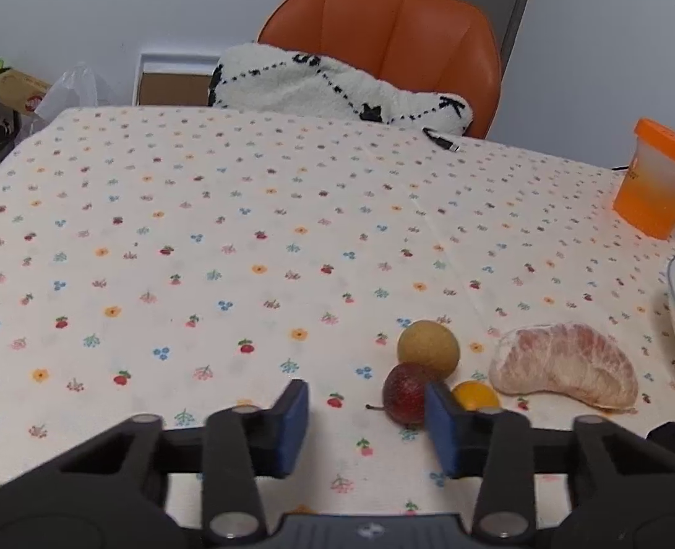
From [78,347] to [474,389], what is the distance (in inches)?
6.49

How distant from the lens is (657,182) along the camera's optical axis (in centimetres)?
36.8

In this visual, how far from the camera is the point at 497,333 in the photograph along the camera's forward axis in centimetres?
23.0

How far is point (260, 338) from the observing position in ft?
0.656

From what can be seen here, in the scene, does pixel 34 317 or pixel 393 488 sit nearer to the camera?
pixel 393 488

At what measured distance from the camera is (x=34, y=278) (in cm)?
19.8

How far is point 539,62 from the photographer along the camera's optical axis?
139.2 centimetres

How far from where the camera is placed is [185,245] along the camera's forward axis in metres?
0.242

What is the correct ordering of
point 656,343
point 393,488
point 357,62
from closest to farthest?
point 393,488
point 656,343
point 357,62

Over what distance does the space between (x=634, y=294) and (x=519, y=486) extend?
29.3cm

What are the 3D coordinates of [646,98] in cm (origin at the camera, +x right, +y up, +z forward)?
(80.7, 47.3, 95.3)

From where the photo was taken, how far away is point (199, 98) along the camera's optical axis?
4.595 feet

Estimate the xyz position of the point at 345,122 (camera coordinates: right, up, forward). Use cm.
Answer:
(0.7, 15.2, 44.5)

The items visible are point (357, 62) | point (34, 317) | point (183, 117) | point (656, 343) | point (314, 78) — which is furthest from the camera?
point (357, 62)

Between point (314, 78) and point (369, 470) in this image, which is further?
point (314, 78)

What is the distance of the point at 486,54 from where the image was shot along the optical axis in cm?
75.2

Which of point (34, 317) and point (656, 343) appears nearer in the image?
point (34, 317)

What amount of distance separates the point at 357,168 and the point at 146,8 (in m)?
1.375

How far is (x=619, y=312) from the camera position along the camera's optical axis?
10.57 inches

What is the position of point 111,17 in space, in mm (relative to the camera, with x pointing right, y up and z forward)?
(-776, 863, 1243)

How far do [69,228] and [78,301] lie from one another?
0.066 metres

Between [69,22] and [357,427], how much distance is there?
167.5 centimetres

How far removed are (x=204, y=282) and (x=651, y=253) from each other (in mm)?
384
